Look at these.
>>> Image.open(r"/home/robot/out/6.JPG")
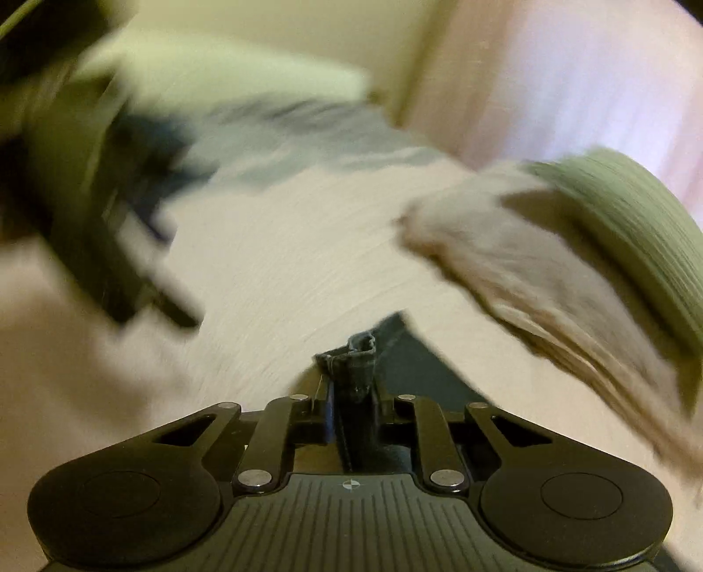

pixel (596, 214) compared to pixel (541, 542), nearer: Pixel (541, 542).
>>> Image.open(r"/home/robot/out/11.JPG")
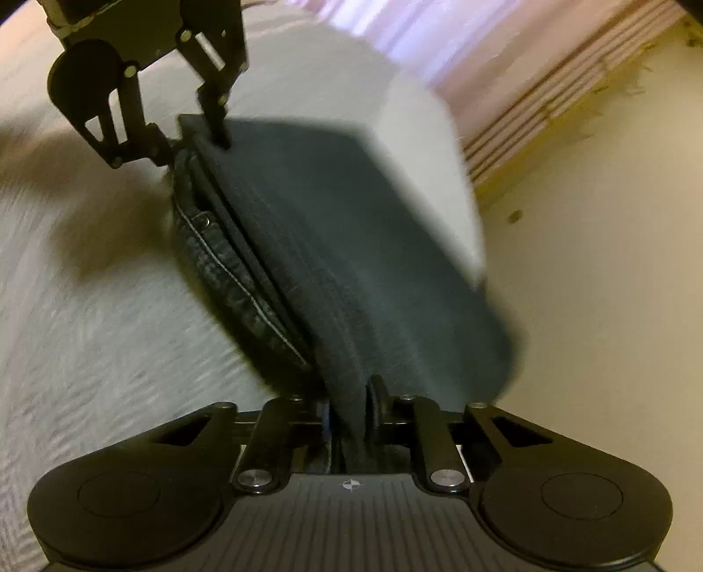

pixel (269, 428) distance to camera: 7.5cm.
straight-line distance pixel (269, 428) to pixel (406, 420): 3.9cm.
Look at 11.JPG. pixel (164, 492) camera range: 4.8cm.
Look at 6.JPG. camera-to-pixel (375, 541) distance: 4.2cm.
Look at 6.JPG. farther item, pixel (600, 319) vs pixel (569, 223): Pixel (569, 223).
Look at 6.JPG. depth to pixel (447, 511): 4.8cm.
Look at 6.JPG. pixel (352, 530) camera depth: 4.5cm.
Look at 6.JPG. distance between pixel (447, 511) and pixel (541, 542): 1.9cm.
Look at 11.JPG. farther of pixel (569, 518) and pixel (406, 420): Pixel (406, 420).
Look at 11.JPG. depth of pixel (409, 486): 5.7cm.
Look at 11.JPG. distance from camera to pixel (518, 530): 4.0cm.
